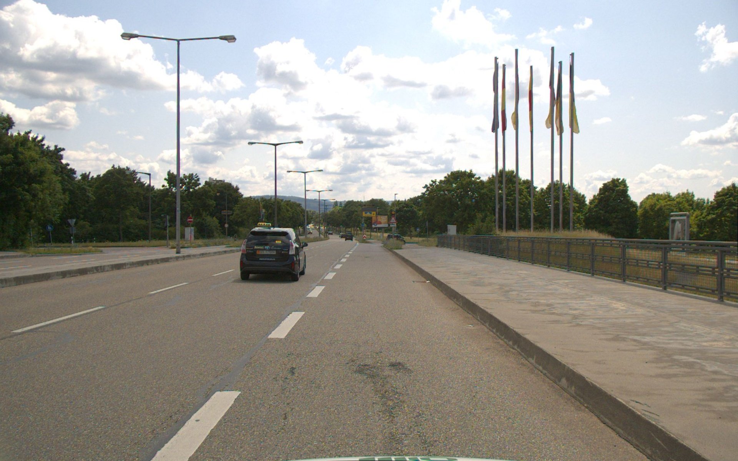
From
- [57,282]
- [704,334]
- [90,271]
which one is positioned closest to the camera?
[704,334]

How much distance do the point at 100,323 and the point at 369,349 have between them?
4.47 m

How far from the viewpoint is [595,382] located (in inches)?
223

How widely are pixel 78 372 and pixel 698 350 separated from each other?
21.4 ft

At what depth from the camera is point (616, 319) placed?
29.4 feet

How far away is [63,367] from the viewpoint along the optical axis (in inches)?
256

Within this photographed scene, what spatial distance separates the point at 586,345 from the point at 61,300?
996 centimetres

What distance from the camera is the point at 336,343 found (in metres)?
8.25

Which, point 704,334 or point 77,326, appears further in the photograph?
point 77,326

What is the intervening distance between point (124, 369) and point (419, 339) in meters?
3.84

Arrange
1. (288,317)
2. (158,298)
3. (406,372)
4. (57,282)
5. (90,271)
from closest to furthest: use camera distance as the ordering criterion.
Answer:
(406,372)
(288,317)
(158,298)
(57,282)
(90,271)

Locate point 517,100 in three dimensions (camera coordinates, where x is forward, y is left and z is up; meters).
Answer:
(66.72, -15.29, 12.91)

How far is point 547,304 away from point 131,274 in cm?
1303

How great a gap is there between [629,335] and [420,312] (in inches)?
177

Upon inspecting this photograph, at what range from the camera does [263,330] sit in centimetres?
911

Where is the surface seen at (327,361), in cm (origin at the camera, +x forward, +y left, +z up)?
(712, 54, -147)

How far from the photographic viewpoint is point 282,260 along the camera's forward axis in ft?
58.0

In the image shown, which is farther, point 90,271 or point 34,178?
point 34,178

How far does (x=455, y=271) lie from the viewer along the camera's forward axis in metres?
19.5

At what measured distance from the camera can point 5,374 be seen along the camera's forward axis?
6.12 m

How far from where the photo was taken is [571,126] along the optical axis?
67.2m

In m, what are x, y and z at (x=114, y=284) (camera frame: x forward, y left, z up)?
(15.64, 6.57, -1.38)

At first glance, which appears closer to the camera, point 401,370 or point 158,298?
point 401,370
